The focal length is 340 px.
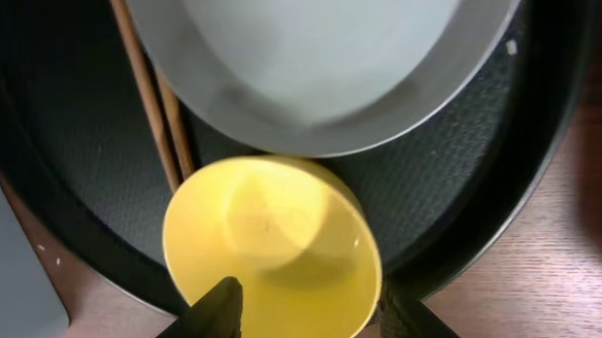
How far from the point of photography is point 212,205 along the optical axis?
204 millimetres

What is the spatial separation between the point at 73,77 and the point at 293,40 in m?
0.16

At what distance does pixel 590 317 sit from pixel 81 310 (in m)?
0.40

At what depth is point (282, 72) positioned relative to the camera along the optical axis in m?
0.18

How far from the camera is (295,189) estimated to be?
204mm

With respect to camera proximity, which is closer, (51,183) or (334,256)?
(334,256)

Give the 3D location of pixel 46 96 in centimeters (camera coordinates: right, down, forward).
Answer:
(-17.9, -5.1, 23.9)

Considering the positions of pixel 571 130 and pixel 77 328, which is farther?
pixel 77 328

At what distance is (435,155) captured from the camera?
0.18 meters

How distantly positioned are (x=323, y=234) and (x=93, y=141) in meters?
0.18

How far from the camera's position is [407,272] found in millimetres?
201

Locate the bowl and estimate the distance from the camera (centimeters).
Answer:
[276,244], 22.1 centimeters

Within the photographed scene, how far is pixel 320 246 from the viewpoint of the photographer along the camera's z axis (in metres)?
0.21

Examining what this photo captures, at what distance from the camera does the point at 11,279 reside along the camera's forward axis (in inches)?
11.32

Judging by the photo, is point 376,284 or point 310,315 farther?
point 310,315

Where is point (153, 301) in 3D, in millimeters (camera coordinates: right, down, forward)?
(-112, 101, 254)

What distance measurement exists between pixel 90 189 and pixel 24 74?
0.09 metres

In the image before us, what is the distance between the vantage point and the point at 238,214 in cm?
21.9
